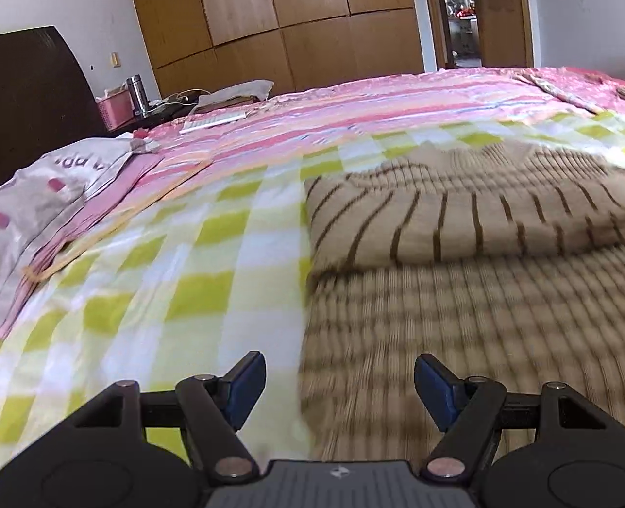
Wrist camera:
Now determine: the surface at (312, 148) or the surface at (222, 104), which is farther from the camera? Reply in plain English.
Answer:
From the camera's viewpoint, the farther of the surface at (312, 148) and the surface at (222, 104) is the surface at (222, 104).
I want to know how far the surface at (327, 3) is from the camera. In centimetres, please. Reply in plain English.
Answer:
The z-distance from the camera to the surface at (327, 3) is 180 centimeters.
If I'm looking through this camera, how far away is the surface at (122, 36) (centimetres)? Reply in plain English.
Answer:
The depth of the surface at (122, 36) is 161 centimeters.
distance camera the surface at (365, 73)
In centimetres, please. Reply in plain English.
Answer:
The surface at (365, 73) sits 206 centimeters from the camera.
is the surface at (140, 433) closer than 8.8 centimeters to the camera
Yes or no?
Answer:
Yes
Distance between the surface at (140, 433) and the surface at (327, 3) please
In centimetres, please. Reply in plain English.
Answer:
The distance separating the surface at (140, 433) and the surface at (327, 3) is roughly 233 centimeters.
the depth at the surface at (121, 69) (centimetres)? Reply in plain English.
Answer:
The range from the camera to the surface at (121, 69) is 162 centimeters.
